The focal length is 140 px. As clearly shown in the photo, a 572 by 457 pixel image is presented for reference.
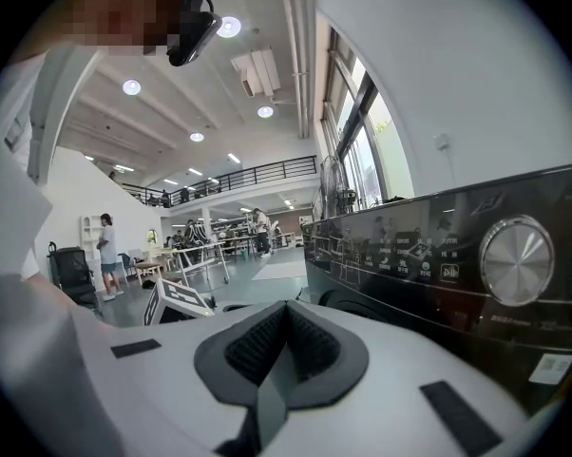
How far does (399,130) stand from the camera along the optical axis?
848 mm

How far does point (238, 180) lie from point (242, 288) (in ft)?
16.20

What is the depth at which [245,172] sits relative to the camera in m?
5.77

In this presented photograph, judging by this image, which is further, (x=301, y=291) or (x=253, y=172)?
(x=253, y=172)

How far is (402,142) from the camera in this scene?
864 millimetres

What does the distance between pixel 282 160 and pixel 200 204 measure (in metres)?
4.04

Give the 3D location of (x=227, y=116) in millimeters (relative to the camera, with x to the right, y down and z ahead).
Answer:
(-2439, -4680, 4858)

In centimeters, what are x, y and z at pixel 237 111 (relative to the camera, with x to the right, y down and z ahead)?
(-199.1, -475.0, 472.5)

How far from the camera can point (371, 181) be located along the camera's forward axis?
6.990 ft

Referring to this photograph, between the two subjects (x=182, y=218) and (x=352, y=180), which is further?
(x=182, y=218)

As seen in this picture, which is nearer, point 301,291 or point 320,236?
point 320,236

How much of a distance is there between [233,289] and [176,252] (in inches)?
40.65

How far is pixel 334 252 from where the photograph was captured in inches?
11.64

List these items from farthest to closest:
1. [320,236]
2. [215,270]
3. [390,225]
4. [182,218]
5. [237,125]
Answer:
[182,218] → [237,125] → [215,270] → [320,236] → [390,225]

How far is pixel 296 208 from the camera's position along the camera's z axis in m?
6.72

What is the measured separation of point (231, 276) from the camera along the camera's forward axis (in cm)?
280.1

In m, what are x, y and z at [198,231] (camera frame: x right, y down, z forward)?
(-1.442, 0.045, 2.144)

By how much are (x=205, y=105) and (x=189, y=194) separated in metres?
3.95

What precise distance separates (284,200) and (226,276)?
15.322ft

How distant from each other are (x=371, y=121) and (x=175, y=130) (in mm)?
7487

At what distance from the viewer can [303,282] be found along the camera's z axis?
6.804ft

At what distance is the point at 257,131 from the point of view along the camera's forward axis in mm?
5453

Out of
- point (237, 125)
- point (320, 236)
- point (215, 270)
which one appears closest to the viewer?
point (320, 236)
